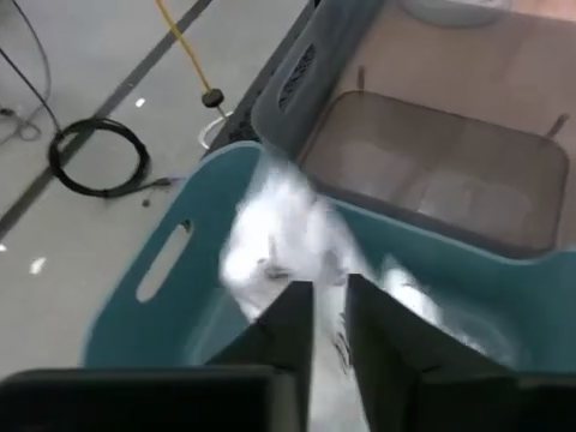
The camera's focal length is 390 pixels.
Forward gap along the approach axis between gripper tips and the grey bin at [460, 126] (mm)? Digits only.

187

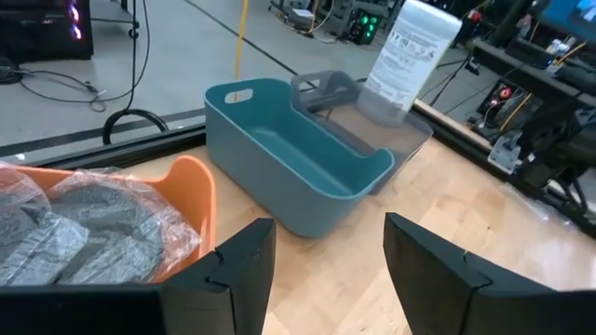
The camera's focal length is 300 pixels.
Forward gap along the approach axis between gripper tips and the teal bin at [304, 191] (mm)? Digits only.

146

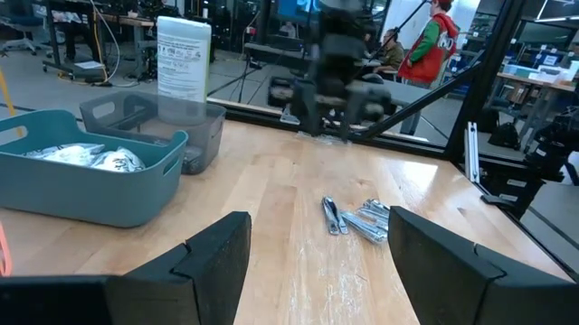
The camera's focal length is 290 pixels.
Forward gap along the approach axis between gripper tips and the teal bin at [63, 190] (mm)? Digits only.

171

